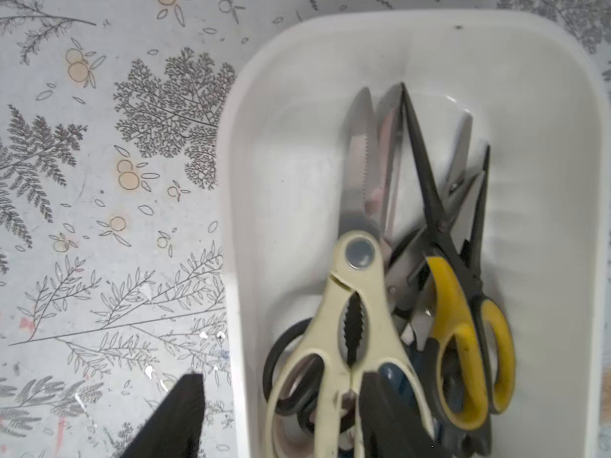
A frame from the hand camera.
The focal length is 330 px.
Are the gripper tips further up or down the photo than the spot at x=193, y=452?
The gripper tips are further up in the photo.
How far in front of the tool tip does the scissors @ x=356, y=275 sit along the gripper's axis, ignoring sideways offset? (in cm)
7.4 centimeters more.
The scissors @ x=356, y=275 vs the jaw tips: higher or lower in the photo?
In the photo, the scissors @ x=356, y=275 appears higher than the jaw tips.
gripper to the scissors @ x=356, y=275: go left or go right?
Right, judging by the image.
